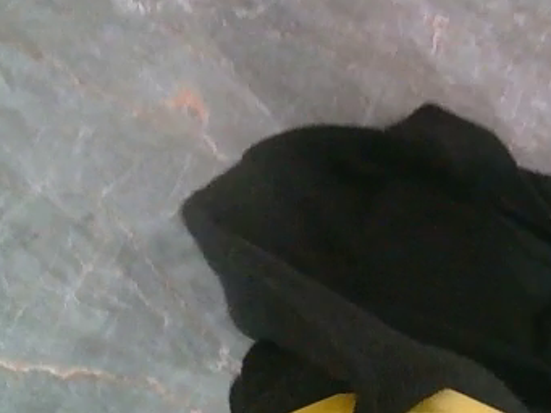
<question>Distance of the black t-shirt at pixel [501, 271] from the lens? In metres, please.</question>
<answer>0.311 metres</answer>
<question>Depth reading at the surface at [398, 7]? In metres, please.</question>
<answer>0.338 metres</answer>
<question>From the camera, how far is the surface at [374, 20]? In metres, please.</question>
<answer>0.335 metres</answer>
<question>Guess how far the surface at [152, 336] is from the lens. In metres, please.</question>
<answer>0.307 metres</answer>
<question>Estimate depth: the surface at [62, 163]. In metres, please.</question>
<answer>0.304 metres</answer>
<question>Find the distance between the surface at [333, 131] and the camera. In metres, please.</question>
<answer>0.317 metres</answer>
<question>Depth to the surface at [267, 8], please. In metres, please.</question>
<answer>0.325 metres</answer>
